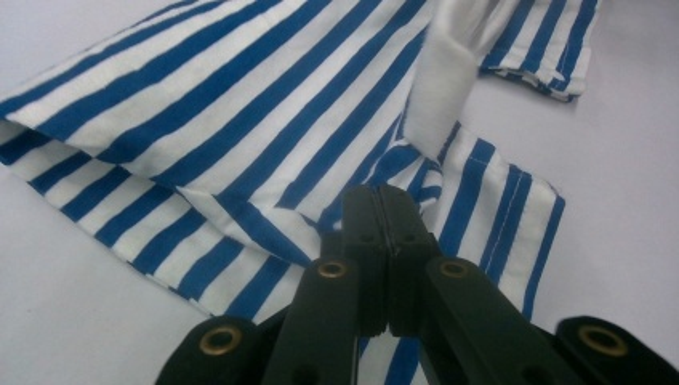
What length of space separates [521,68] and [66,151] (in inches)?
8.81

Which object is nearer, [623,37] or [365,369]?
[365,369]

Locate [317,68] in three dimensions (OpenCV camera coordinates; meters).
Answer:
(-0.012, -0.065, 0.182)

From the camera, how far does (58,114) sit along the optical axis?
0.120 metres

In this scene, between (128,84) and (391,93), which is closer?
(128,84)

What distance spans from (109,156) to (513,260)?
0.552ft

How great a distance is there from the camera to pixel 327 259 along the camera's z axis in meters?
0.077

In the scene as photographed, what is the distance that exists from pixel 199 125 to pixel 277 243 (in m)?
0.065

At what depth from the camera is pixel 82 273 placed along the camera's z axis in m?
0.125

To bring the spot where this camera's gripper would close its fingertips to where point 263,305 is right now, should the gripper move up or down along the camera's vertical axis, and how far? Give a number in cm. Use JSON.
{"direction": "down", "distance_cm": 3.3}

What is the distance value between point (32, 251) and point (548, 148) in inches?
8.99

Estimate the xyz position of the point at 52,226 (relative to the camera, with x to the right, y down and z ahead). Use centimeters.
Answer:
(-11.0, 1.3, 13.2)

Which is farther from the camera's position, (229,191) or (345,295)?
(229,191)

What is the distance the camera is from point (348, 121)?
168mm

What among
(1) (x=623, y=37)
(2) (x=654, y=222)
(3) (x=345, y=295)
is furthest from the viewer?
(1) (x=623, y=37)

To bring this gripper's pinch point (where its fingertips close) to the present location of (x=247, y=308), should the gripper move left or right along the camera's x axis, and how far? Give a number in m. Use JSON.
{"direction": "left", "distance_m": 0.043}

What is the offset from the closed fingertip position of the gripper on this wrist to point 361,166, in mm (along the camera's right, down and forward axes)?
(0, -19, 42)

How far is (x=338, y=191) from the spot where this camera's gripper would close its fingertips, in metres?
0.037

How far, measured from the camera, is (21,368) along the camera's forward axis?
0.110m

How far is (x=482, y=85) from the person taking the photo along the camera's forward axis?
19.1 centimetres

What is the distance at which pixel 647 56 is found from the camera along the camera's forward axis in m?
0.220

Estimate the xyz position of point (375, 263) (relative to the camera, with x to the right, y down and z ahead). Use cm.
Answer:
(0.8, 1.6, 8.0)

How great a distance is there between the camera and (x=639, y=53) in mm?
221

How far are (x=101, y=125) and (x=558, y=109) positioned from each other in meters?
0.221

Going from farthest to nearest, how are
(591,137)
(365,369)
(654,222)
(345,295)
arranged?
(591,137) → (654,222) → (365,369) → (345,295)

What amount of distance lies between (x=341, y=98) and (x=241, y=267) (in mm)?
94

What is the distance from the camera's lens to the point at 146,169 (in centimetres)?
14.1
